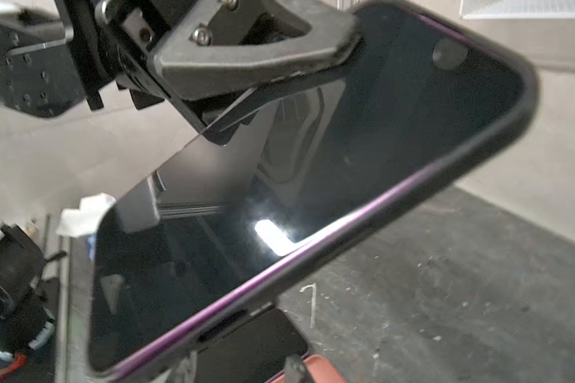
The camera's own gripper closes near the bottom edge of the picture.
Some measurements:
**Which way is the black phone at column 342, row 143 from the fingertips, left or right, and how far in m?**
right: 0.029 metres

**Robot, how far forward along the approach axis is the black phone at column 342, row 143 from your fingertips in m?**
0.027 metres

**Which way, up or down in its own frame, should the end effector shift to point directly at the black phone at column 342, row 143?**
up

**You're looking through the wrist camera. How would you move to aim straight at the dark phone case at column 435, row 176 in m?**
right: 0.045 metres, then up: 0.057 metres

